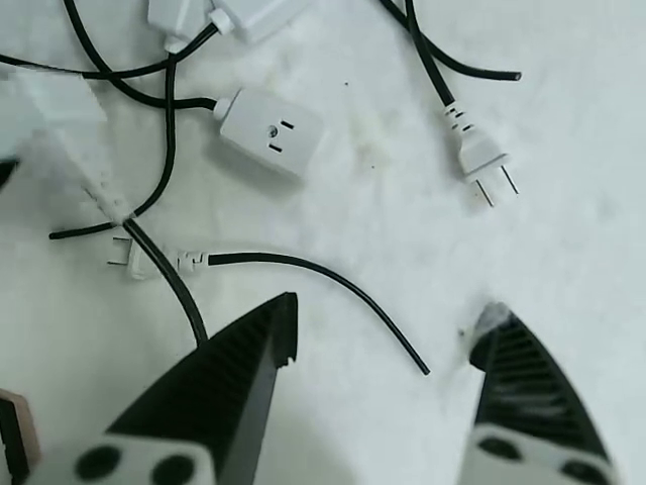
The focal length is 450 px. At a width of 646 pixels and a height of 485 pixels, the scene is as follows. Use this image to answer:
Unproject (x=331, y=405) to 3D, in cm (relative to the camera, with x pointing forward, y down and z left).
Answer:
(22.7, 8.1, 0.1)

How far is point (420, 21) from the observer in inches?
8.76

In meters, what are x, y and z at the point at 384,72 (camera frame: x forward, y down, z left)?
(0.224, -0.084, -0.025)

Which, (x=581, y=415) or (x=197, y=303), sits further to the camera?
(x=197, y=303)

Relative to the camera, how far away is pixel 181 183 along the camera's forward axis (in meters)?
0.23

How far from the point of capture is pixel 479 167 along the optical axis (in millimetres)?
217

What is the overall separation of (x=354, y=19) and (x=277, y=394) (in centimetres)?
18.9

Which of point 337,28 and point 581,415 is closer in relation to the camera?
point 581,415

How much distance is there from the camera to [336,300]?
22.6 centimetres

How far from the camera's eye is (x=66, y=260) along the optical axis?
0.763ft

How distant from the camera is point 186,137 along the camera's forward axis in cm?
22.9

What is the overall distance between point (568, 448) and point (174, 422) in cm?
6.8

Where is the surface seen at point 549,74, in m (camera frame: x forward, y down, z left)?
(0.220, -0.081, -0.104)

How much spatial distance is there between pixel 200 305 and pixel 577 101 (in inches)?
8.25

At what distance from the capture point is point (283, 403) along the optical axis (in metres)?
0.23

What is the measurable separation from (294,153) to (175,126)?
0.220ft

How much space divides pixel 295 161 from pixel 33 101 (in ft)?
0.33

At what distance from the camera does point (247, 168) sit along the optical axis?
0.23 metres

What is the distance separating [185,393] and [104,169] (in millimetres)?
106

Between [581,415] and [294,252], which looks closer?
[581,415]

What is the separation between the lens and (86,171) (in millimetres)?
158
